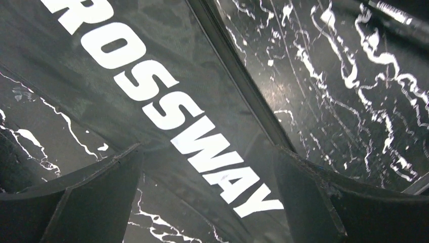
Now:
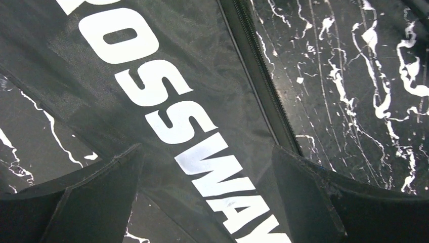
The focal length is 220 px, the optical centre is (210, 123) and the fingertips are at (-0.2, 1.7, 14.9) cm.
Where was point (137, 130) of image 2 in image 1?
[137, 121]
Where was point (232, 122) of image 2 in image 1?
[216, 105]
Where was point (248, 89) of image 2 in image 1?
[225, 76]
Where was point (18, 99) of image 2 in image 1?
[42, 107]
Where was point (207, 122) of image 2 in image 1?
[195, 108]
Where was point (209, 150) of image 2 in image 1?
[199, 131]
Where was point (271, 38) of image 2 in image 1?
[240, 30]
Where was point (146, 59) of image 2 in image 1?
[137, 62]
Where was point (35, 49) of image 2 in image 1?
[50, 65]
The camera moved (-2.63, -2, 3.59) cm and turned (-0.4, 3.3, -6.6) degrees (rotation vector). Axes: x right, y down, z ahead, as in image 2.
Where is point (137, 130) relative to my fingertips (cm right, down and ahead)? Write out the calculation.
In image 1: (137, 121)
Lens distortion: small
Corrected for the turn = (137, 121) rotated by (0.4, -3.3, 6.6) degrees = (123, 110)
Shift in y = 110 - 130 = -20 px
Pixels from centre = 110 - 123 = -13 px
Depth = (focal length * move down - pixels from centre * move ahead) / shift = (220 * (-2) - (-13) * 3.59) / (-20) = (-440 - (-46.67)) / (-20) = -393.33 / (-20) = 19.7 cm
Right of the camera = (x - centre x) * depth / focal length = (137 - 210) * 19.7 / 220 = -6.5 cm
Down from the camera = (y - centre y) * depth / focal length = (130 - 123) * 19.7 / 220 = 0.6 cm
From the fingertips = (right, down, depth) - fingertips = (-6.5, 0.6, 19.7) - (-0.2, 1.7, 14.9) = (-6.3, -1.1, 4.8) cm
Between the fingers? no
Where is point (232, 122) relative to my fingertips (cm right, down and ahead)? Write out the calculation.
In image 1: (216, 105)
Lens distortion: small
Corrected for the turn = (216, 105) rotated by (0.4, -3.3, 6.6) degrees = (205, 104)
Shift in x = 205 - 232 = -27 px
Pixels from centre = 205 - 210 = -5 px
Depth = (focal length * move right - pixels from centre * move ahead) / shift = (220 * (-2.63) - (-5) * 3.59) / (-27) = (-578.6 - (-17.95)) / (-27) = -560.65 / (-27) = 20.8 cm
Right of the camera = (x - centre x) * depth / focal length = (232 - 210) * 20.8 / 220 = 2.1 cm
Down from the camera = (y - centre y) * depth / focal length = (122 - 123) * 20.8 / 220 = -0.1 cm
From the fingertips = (right, down, depth) - fingertips = (2.1, -0.1, 20.8) - (-0.2, 1.7, 14.9) = (2.3, -1.8, 5.9) cm
Between the fingers? no
